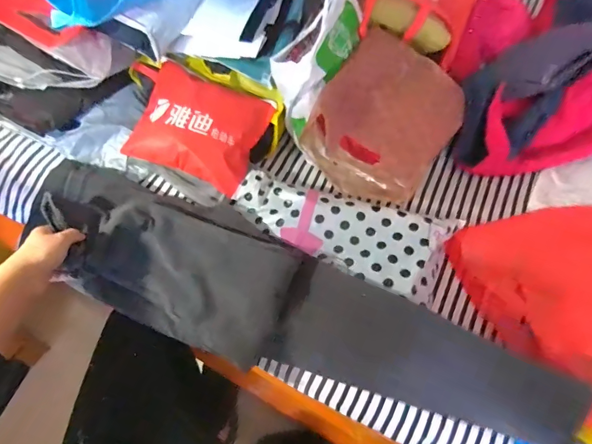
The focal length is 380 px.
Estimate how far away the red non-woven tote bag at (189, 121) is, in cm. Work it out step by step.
Endpoints: (147, 74), (271, 125)
Physical span ≈ 24.3 cm
Span in pixels = sqrt((271 - 147)^2 + (125 - 74)^2) = 134 px
Distance = focal length * physical span / span in pixels = 380 * 24.3 / 134 = 68.9 cm
